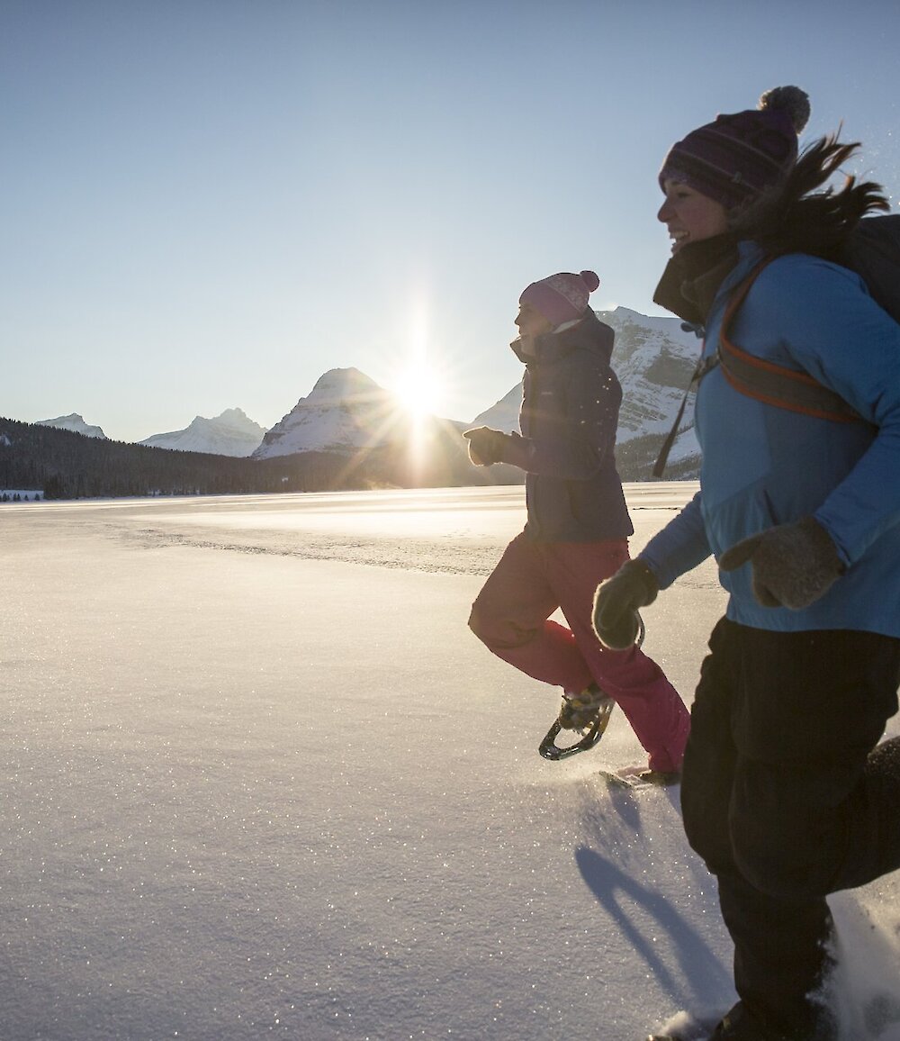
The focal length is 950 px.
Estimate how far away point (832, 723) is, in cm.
179.7
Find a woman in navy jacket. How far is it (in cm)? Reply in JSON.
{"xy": [569, 525], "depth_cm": 298.0}
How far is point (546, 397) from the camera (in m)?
2.951
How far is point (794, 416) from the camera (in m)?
1.827
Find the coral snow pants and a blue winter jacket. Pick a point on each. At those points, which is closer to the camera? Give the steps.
Coral snow pants: pixel (575, 645), depth ≈ 318.6 cm
Blue winter jacket: pixel (571, 438), depth ≈ 287.8 cm
Compare the depths: 287.8 < 318.6
Closer to the camera: blue winter jacket
